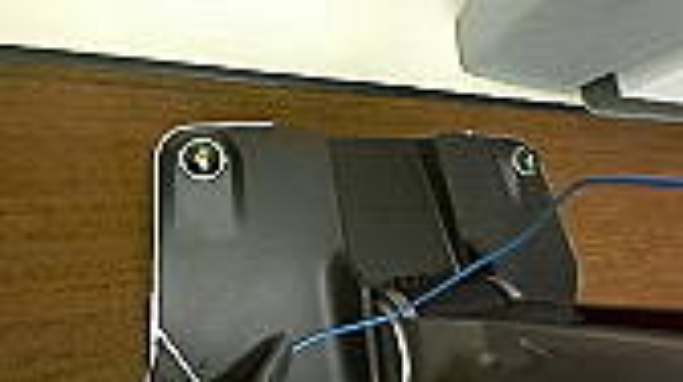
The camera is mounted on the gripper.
How far away does the surface at (518, 262) sit from the point where this was shot, in centimetres? About 58.8 cm.
distance camera the surface at (229, 249)
(in centimetres) Estimated at 43.9 cm.
Could you estimate how far the surface at (502, 156) is from the camera, in centimetres? About 64.8 cm from the camera.
